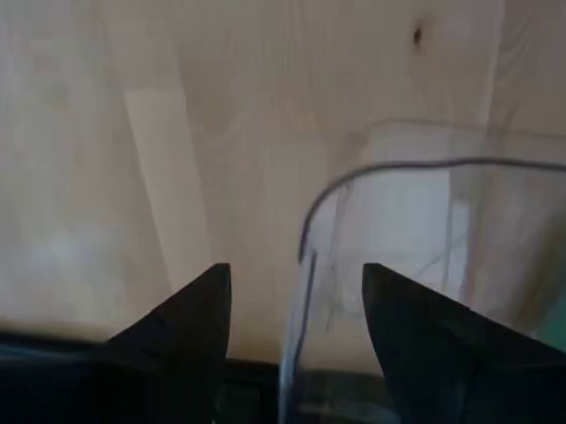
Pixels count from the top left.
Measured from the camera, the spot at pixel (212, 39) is 22 cm away.
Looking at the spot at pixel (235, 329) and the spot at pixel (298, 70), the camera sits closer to the spot at pixel (298, 70).
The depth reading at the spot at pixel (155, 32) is 22 cm.
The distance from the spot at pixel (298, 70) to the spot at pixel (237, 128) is 5 cm.
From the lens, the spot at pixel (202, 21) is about 22 cm away.
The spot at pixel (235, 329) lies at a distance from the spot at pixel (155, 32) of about 22 cm.
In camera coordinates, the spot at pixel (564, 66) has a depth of 20 cm.
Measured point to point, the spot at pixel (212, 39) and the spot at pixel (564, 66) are 18 cm apart.
